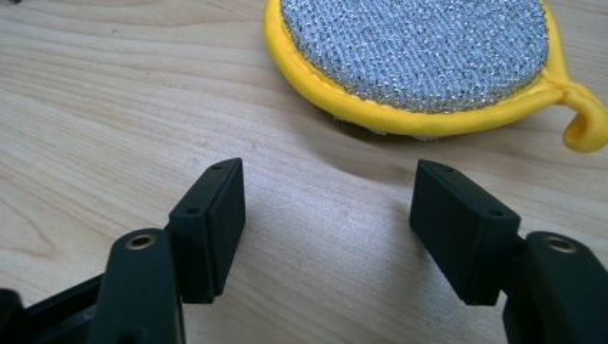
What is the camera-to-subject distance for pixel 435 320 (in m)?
0.095

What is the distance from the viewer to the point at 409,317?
95 mm

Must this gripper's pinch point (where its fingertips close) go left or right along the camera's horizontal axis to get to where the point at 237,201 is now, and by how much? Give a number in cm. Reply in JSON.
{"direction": "left", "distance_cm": 2.7}

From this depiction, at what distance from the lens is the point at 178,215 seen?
64 mm

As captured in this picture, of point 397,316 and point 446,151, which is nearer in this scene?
point 397,316

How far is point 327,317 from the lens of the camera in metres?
0.095

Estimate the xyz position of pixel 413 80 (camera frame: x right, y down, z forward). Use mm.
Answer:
(36, -30, 102)

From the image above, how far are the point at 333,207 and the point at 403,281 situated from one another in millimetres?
33

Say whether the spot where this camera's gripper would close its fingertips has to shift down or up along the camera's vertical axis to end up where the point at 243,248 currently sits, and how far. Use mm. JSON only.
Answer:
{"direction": "down", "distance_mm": 19}

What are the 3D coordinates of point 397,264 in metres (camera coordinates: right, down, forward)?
(0.031, 0.031, 0.103)

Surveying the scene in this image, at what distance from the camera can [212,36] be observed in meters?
0.153

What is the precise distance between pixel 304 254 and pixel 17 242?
9.8 cm

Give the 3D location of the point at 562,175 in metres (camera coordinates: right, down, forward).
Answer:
(0.100, 0.002, 0.119)

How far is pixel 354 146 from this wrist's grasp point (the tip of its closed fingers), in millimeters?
23

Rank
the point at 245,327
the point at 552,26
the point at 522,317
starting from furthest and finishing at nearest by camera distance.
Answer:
1. the point at 552,26
2. the point at 245,327
3. the point at 522,317

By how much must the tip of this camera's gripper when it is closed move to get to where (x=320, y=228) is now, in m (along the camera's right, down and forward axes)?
(-0.003, 0.013, -0.004)

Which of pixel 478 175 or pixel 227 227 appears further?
pixel 478 175

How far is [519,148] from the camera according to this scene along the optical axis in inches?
4.91

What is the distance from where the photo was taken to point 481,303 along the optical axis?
70 millimetres

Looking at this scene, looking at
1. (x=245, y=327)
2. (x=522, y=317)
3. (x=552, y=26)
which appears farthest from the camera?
(x=552, y=26)

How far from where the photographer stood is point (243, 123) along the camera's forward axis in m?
0.128

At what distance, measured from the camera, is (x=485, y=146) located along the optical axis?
12.5 cm

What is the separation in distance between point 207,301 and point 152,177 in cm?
6.6

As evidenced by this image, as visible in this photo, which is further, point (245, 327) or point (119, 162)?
point (119, 162)

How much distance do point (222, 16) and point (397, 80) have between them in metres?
0.106

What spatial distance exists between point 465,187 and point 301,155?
0.062 metres

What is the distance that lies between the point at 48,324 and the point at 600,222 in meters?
0.163
